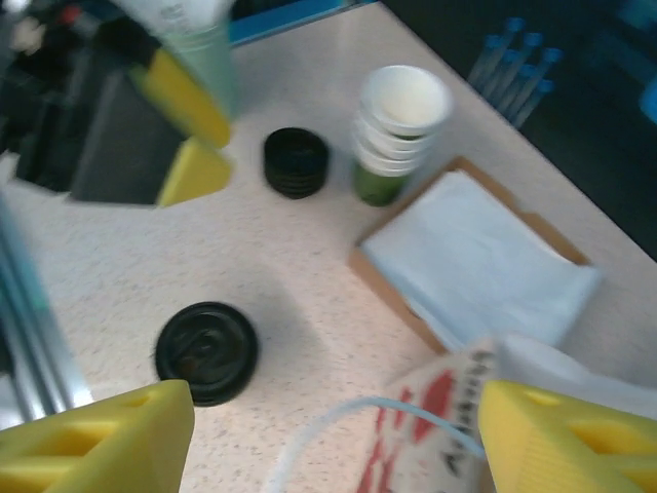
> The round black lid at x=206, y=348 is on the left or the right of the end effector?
With respect to the fingers, the round black lid at x=206, y=348 is located on the left.
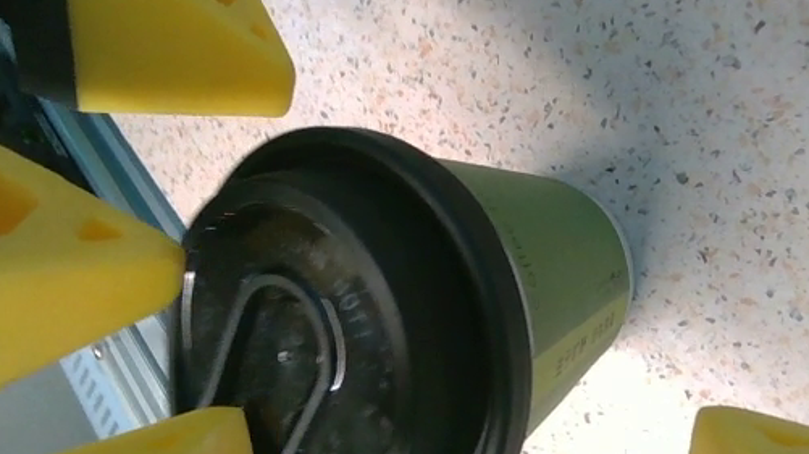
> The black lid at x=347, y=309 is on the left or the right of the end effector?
With respect to the fingers, the black lid at x=347, y=309 is located on the left.
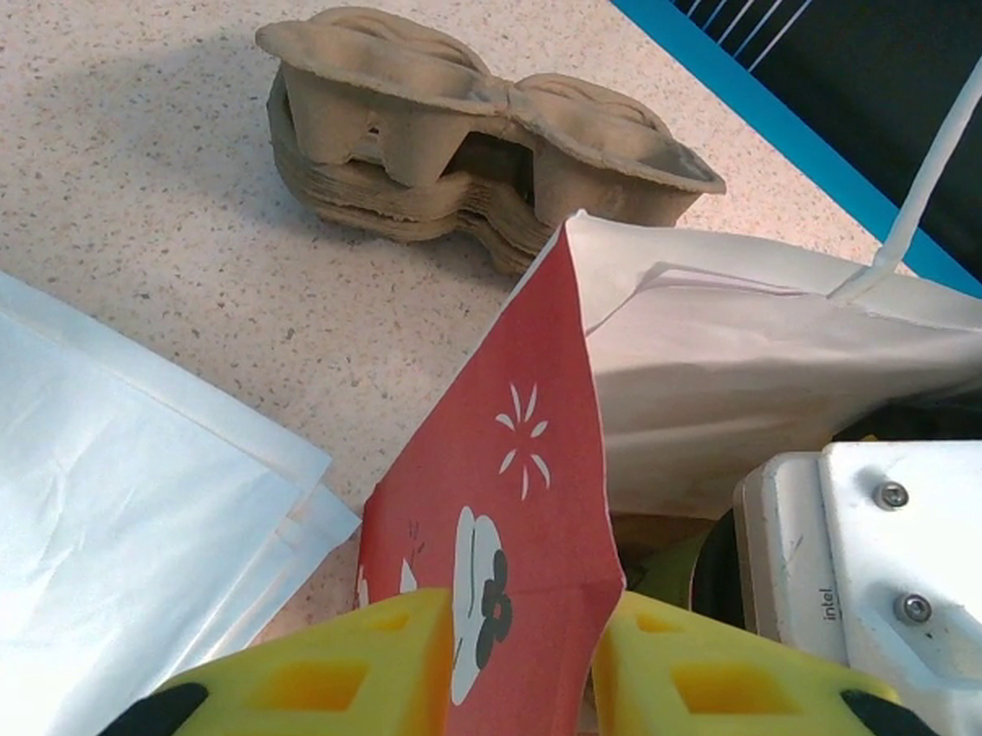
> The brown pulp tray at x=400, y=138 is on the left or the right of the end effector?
With respect to the fingers, the brown pulp tray at x=400, y=138 is located on the left.
